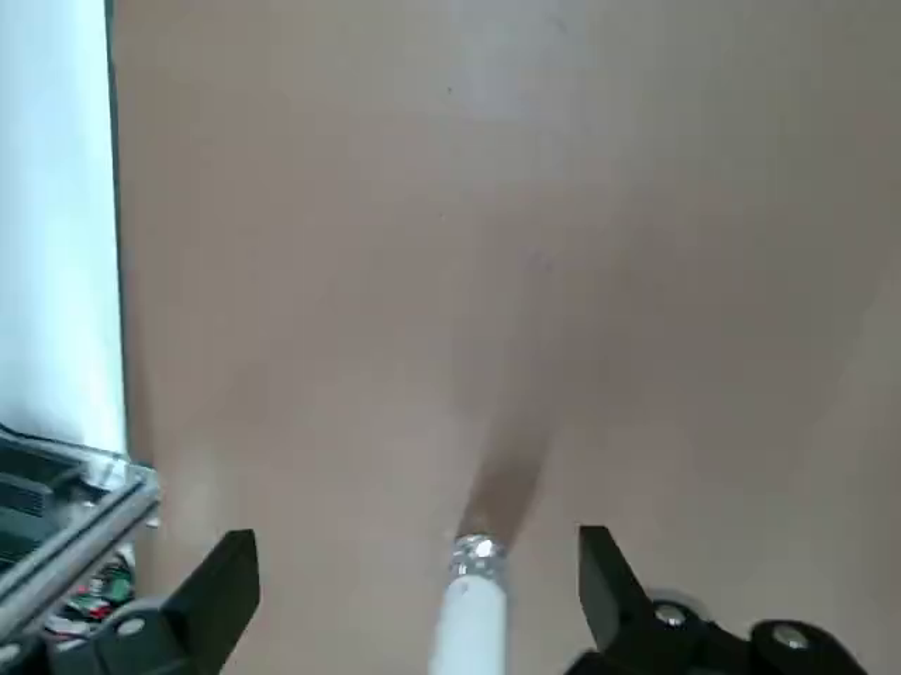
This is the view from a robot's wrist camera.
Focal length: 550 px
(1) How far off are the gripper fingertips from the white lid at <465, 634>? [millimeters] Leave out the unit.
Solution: 352
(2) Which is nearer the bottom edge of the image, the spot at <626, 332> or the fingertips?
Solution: the fingertips
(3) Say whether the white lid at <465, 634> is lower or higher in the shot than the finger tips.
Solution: lower
